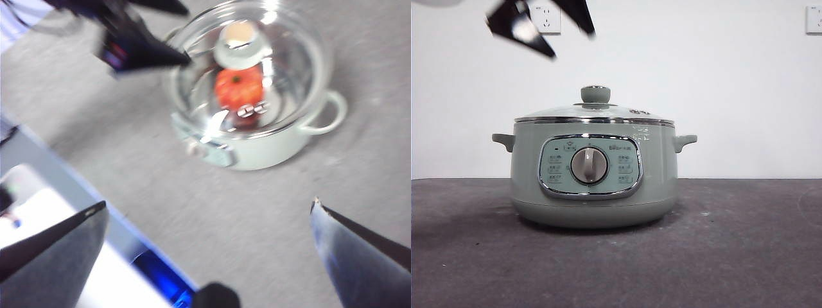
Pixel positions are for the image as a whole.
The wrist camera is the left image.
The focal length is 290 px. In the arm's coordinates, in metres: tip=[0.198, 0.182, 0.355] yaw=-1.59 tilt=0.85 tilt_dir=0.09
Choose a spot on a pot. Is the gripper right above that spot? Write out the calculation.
Pot: pixel (269, 150)
Going straight down, the gripper lands at: (234, 274)
Error right in the picture ≈ 0.058 m
Error up in the picture ≈ 0.156 m
Picture right, in the arm's axes = (cos(yaw), sin(yaw)) = (cos(-1.59), sin(-1.59)) = (-0.019, -1.000)
Picture up, in the arm's axes = (-sin(yaw), cos(yaw)) = (1.000, -0.019)
Move = error right * picture right + error up * picture up = 0.058 * (-0.019, -1.000) + 0.156 * (1.000, -0.019) = (0.155, -0.061) m
New position = tip + move = (0.198, 0.182) + (0.155, -0.061) = (0.353, 0.121) m
Length of the move = sqrt(0.155^2 + (-0.061)^2) = 0.167 m
Lined up (within 0.02 m)? 0.167 >= 0.02, so no
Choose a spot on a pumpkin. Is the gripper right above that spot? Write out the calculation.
Pumpkin: pixel (239, 87)
Going straight down, the gripper lands at: (234, 274)
Error right in the picture ≈ 0.019 m
Error up in the picture ≈ 0.255 m
Picture right, in the arm's axes = (cos(yaw), sin(yaw)) = (cos(-1.59), sin(-1.59)) = (-0.019, -1.000)
Picture up, in the arm's axes = (-sin(yaw), cos(yaw)) = (1.000, -0.019)
Move = error right * picture right + error up * picture up = 0.019 * (-0.019, -1.000) + 0.255 * (1.000, -0.019) = (0.255, -0.024) m
New position = tip + move = (0.198, 0.182) + (0.255, -0.024) = (0.453, 0.158) m
Length of the move = sqrt(0.255^2 + (-0.024)^2) = 0.256 m
Lined up (within 0.02 m)? 0.256 >= 0.02, so no
